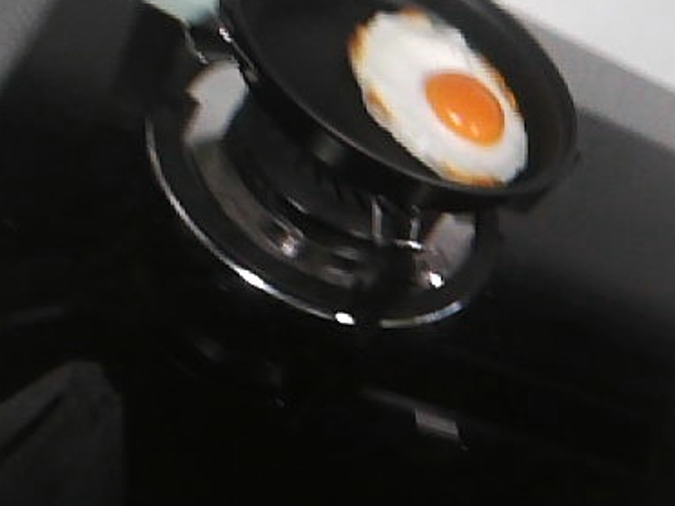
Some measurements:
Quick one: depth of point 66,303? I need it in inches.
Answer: 12.9 inches
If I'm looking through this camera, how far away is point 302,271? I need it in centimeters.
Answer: 37.1 centimeters
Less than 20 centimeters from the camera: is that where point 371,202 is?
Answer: No
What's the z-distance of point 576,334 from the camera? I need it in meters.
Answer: 0.441 meters
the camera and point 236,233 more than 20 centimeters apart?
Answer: Yes
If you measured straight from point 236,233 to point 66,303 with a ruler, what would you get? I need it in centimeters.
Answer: 7.3 centimeters
